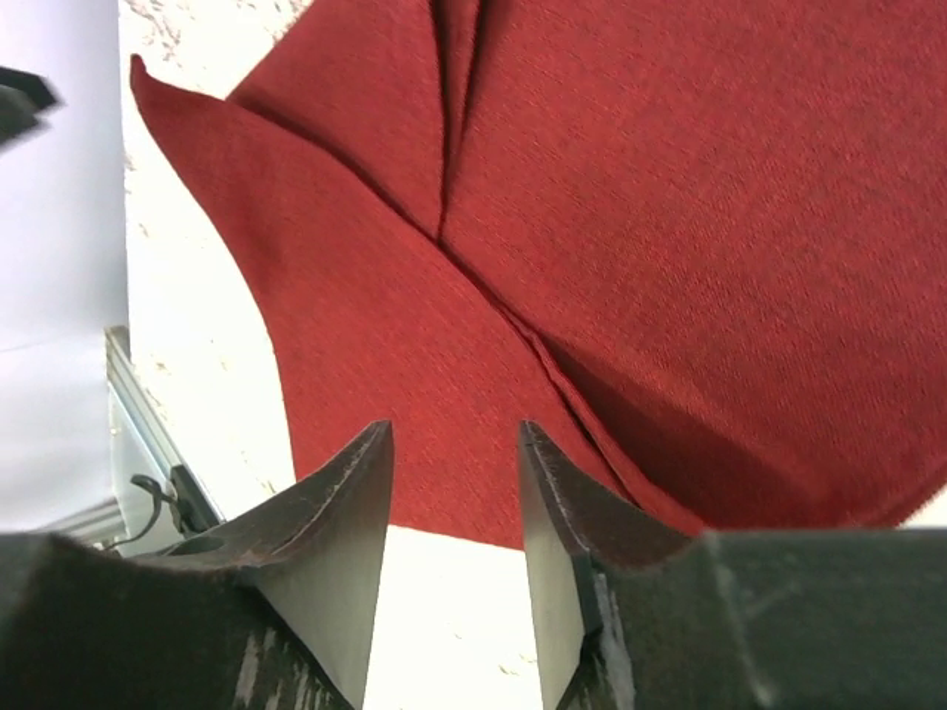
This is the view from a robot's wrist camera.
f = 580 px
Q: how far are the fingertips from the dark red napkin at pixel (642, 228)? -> about 8 cm
